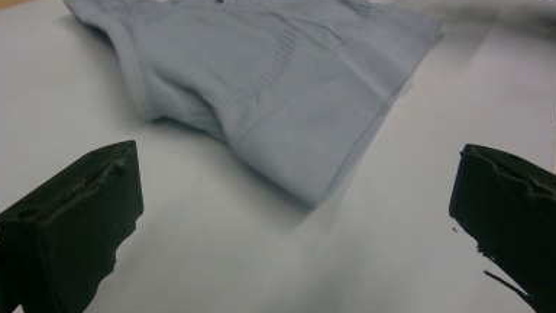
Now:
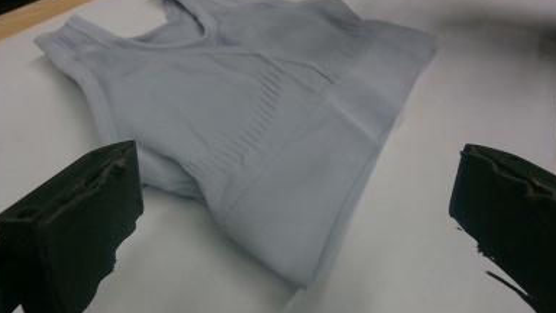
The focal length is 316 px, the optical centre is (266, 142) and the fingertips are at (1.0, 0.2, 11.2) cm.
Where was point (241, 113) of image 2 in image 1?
[257, 61]
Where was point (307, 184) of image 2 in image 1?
[318, 126]
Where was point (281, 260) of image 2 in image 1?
[291, 180]
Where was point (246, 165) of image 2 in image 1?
[262, 102]
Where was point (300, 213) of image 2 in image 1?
[310, 147]
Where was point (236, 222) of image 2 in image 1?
[250, 145]
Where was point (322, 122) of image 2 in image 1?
[334, 75]
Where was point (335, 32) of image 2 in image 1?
[347, 11]
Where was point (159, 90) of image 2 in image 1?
[181, 36]
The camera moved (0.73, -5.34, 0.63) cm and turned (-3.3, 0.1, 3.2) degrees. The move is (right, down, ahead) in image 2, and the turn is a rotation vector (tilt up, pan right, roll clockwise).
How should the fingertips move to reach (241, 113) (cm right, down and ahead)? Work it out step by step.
Same point in image 1: (257, 61)
Lens distortion: small
Without the rotation = (257, 61) rotated by (3.3, -0.1, -3.2) degrees = (251, 42)
Parallax in y = 42 - 113 = -71 px
Pixels from centre = 42 - 142 = -100 px
Depth = (focal length * move down - pixels from centre * move ahead) / parallax = (316 * (-5.34) - (-100) * 0.63) / (-71) = (-1687.44 - (-63)) / (-71) = -1624.44 / (-71) = 22.9 cm
Right of the camera = (x - centre x) * depth / focal length = (241 - 266) * 22.9 / 316 = -1.8 cm
Down from the camera = (y - centre y) * depth / focal length = (113 - 142) * 22.9 / 316 = -2.1 cm
Offset = (right, down, depth) - fingertips = (-1.8, -2.1, 22.9) - (1.0, 0.2, 11.2) = (-2.8, -2.3, 11.7) cm
Between the fingers? no
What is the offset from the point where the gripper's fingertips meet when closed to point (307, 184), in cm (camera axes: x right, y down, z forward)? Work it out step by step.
Same point in image 1: (318, 126)
Lens distortion: small
Without the rotation = (318, 126) rotated by (3.3, -0.1, -3.2) degrees = (316, 105)
Parallax in y = 105 - 184 = -79 px
Pixels from centre = 105 - 142 = -37 px
Depth = (focal length * move down - pixels from centre * move ahead) / parallax = (316 * (-5.34) - (-37) * 0.63) / (-79) = (-1687.44 - (-23.31)) / (-79) = -1664.13 / (-79) = 21.1 cm
Right of the camera = (x - centre x) * depth / focal length = (307 - 266) * 21.1 / 316 = 2.7 cm
Down from the camera = (y - centre y) * depth / focal length = (184 - 142) * 21.1 / 316 = 2.8 cm
Offset = (right, down, depth) - fingertips = (2.7, 2.8, 21.1) - (1.0, 0.2, 11.2) = (1.7, 2.6, 9.9) cm
Between the fingers? no
